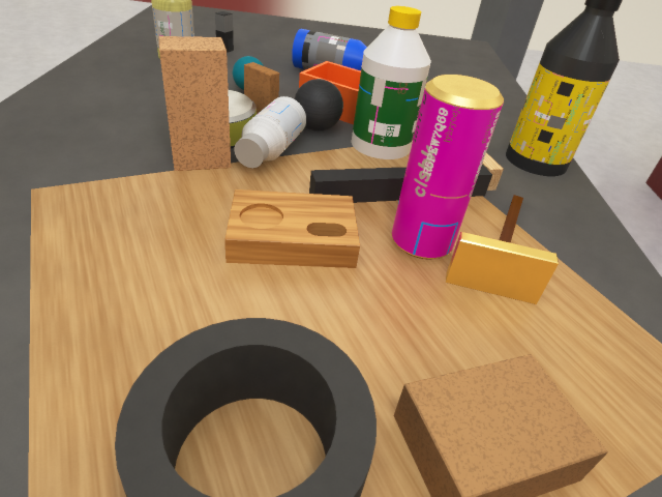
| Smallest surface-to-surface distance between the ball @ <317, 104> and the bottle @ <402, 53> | 17mm |
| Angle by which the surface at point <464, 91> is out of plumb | 90 deg |
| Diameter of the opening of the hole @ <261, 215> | 34mm |
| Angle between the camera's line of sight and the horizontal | 39 deg |
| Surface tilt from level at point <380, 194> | 90 deg |
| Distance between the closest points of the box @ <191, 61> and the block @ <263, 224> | 73mm |
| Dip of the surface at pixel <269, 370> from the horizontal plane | 90 deg |
